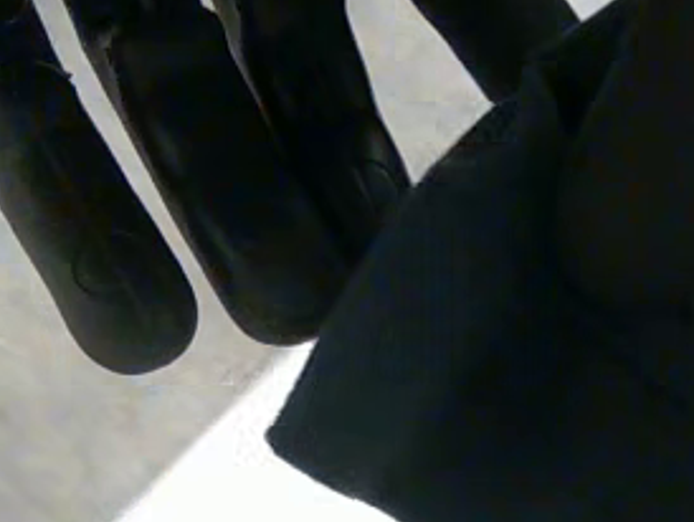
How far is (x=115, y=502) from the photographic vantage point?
0.622 meters

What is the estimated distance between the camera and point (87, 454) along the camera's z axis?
0.612 m

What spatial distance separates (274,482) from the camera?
0.519 m

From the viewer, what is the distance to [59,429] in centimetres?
60.5

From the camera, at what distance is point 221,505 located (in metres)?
0.541

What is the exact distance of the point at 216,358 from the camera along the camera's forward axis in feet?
2.096
